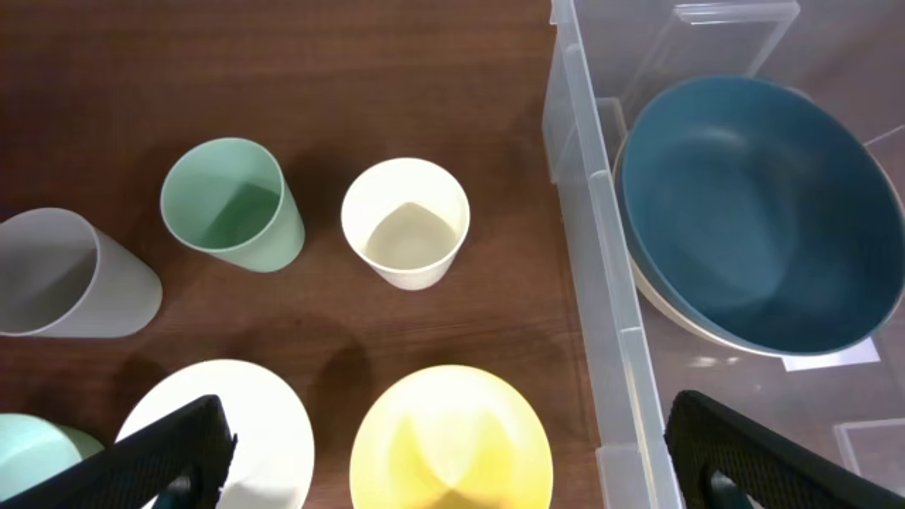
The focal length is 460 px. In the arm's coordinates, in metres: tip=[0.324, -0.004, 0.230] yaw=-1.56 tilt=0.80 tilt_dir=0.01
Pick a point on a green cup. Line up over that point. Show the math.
Green cup: at (228, 204)
Where the gripper would land: (450, 420)
Offset right in the image ~ -0.168 m
Offset up in the image ~ 0.149 m
Image right, in the arm's axes = (cos(yaw), sin(yaw)) = (cos(-1.56), sin(-1.56)) = (0.011, -1.000)
Image up, in the arm's axes = (-sin(yaw), cos(yaw)) = (1.000, 0.011)
Move = offset right * image right + offset up * image up = -0.168 * (0.011, -1.000) + 0.149 * (1.000, 0.011) = (0.147, 0.170) m
New position = tip + move = (0.324, -0.004) + (0.147, 0.170) = (0.471, 0.166) m
Distance to move = sqrt(0.147**2 + 0.170**2) = 0.225 m
Lined up before the move (within 0.02 m)? 0.225 >= 0.02, so no
